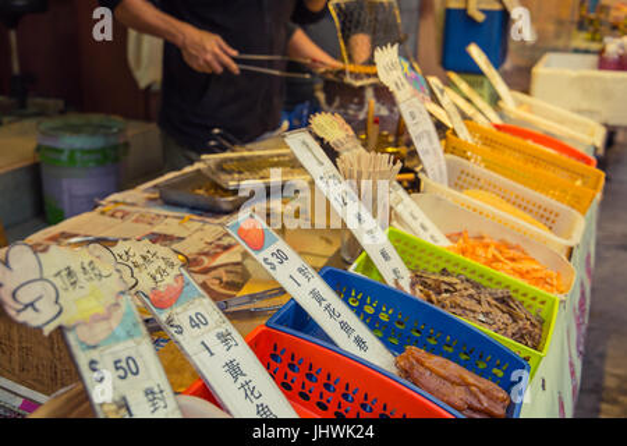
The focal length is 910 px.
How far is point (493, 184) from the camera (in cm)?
149.2
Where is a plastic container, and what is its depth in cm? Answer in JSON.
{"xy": [332, 383], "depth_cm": 91.8}
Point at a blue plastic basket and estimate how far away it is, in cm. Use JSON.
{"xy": [411, 329], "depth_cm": 104.4}
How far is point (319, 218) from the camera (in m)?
1.321
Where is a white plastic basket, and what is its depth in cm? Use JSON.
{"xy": [489, 229], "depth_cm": 134.0}
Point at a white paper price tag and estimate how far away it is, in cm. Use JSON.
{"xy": [201, 332], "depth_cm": 83.5}
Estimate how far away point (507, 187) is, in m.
1.475
